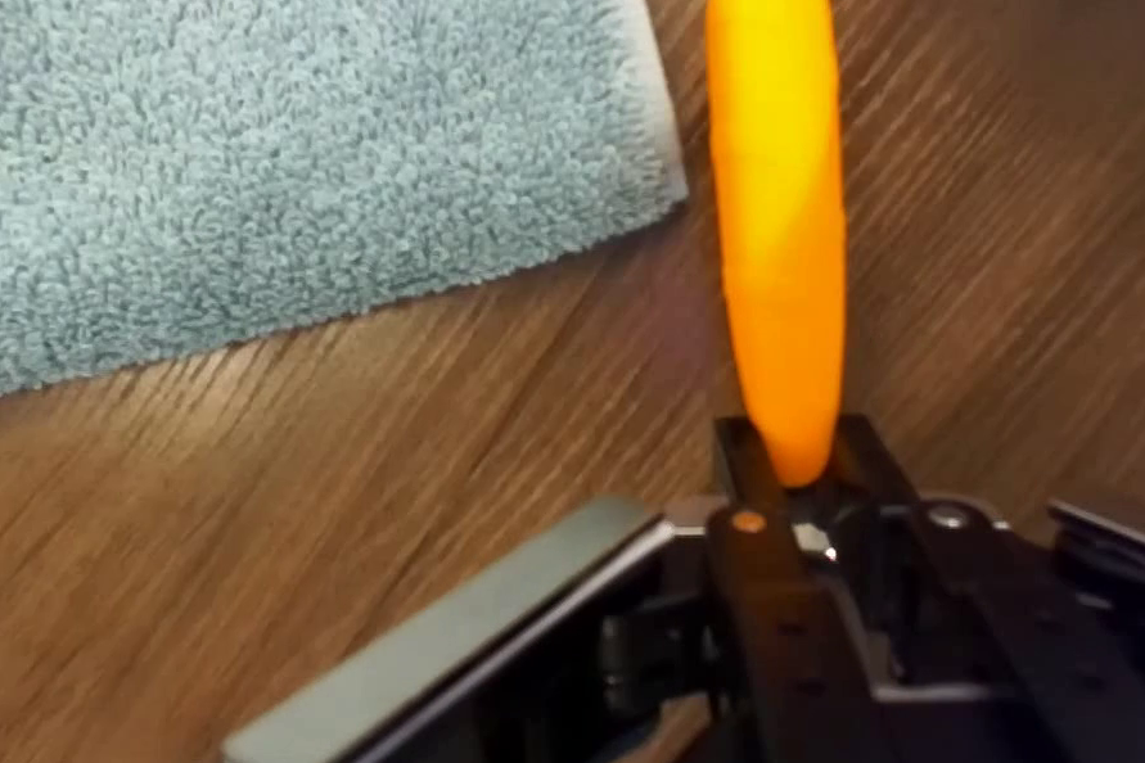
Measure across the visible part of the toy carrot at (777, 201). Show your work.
Physical size: about 2.1 cm
Edges: (716, 204), (843, 199)
Size in the image = sqrt((843 - 716)^2 + (204 - 199)^2) = 127 px
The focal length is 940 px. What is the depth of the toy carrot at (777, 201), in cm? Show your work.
Distance = focal length * physical size / size in the image = 940 * 2.1 / 127 = 15.5 cm
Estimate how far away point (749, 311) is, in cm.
16.2
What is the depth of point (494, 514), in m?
0.198
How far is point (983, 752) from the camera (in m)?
0.088
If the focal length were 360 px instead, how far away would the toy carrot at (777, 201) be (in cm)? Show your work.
Distance = focal length * physical size / size in the image = 360 * 2.1 / 127 = 6.0 cm
